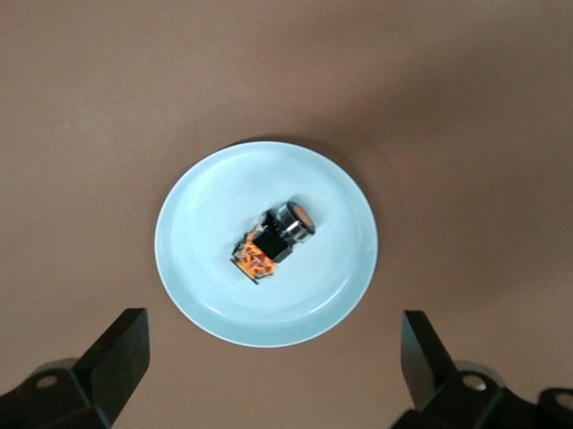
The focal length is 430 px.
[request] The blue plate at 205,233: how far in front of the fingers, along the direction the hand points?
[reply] 20.4cm
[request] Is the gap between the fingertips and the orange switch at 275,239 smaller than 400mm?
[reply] yes
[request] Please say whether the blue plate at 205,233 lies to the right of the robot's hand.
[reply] no
